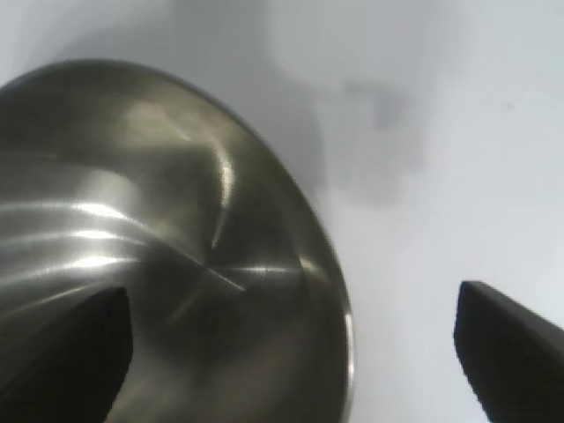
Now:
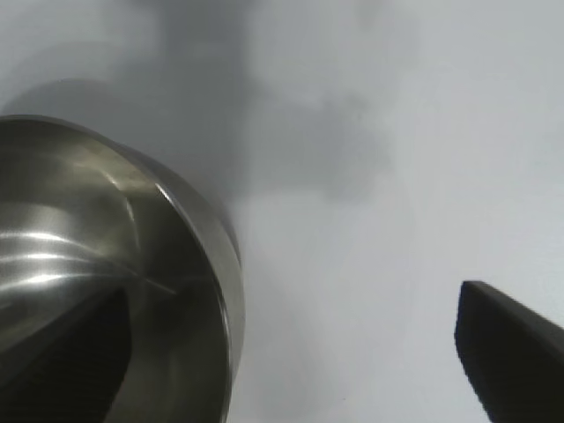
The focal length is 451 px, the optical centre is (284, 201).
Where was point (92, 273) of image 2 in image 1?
[146, 259]
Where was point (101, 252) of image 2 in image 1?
[160, 234]
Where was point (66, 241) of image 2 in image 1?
[122, 217]
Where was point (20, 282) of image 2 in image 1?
[66, 264]
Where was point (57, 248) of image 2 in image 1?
[110, 226]
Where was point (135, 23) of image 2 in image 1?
out of view
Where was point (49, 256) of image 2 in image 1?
[101, 234]
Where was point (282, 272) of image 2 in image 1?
[372, 277]
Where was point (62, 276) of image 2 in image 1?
[112, 260]
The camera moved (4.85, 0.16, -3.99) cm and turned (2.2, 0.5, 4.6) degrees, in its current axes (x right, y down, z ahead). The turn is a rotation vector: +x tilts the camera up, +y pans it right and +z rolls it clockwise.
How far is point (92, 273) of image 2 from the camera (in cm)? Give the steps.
Same point in image 1: (146, 259)
Lens distortion: small
Corrected for the turn = (146, 259) rotated by (-2.2, -0.5, -4.6) degrees = (147, 288)
Parallax in x = 147 - 92 = 55 px
Pixels from centre = 147 - 284 = -137 px
Depth = (focal length * move right - pixels from centre * move ahead) / parallax = (451 * 4.85 - (-137) * (-3.99)) / 55 = (2187.35 - 546.63) / 55 = 1640.72 / 55 = 29.8 cm
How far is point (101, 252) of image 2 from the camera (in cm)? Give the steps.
Same point in image 1: (160, 234)
Lens distortion: small
Corrected for the turn = (160, 234) rotated by (-2.2, -0.5, -4.6) degrees = (159, 262)
Parallax in x = 159 - 101 = 58 px
Pixels from centre = 159 - 284 = -125 px
Depth = (focal length * move right - pixels from centre * move ahead) / parallax = (451 * 4.85 - (-125) * (-3.99)) / 58 = (2187.35 - 498.75) / 58 = 1688.6 / 58 = 29.1 cm
